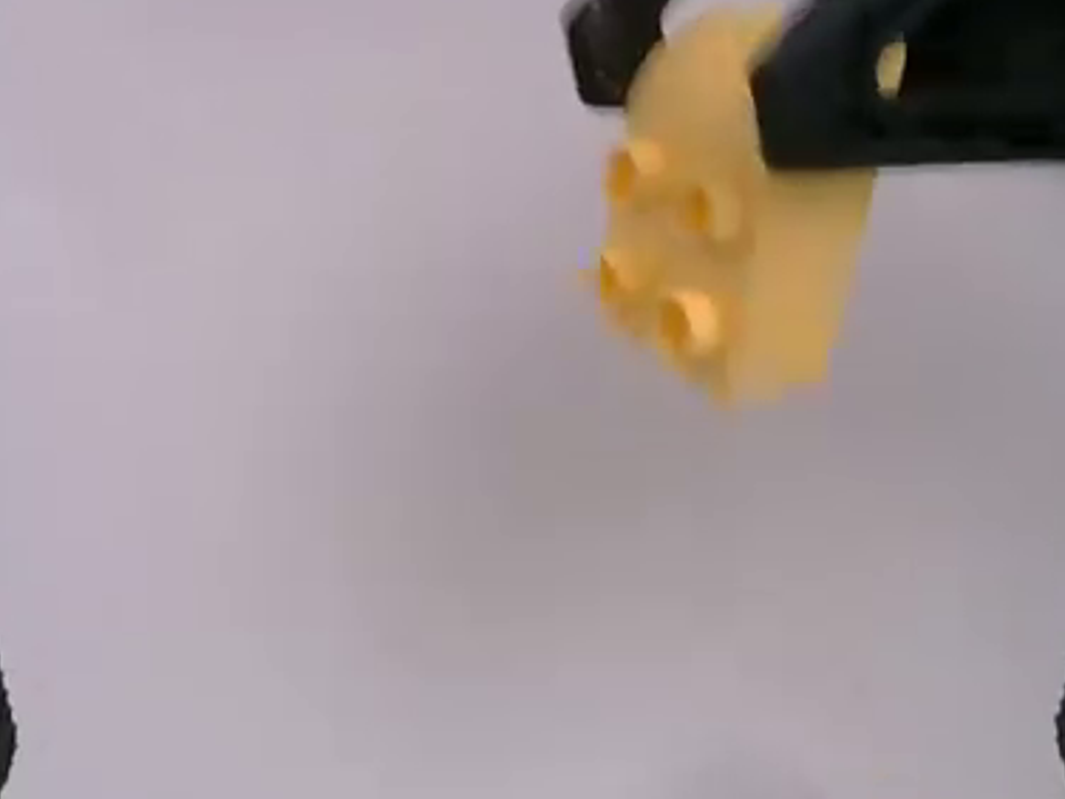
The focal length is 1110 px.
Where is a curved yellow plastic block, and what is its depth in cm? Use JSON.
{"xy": [726, 262], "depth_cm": 14.6}
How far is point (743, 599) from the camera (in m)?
0.31
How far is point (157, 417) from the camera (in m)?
0.31
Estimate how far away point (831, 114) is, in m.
0.13
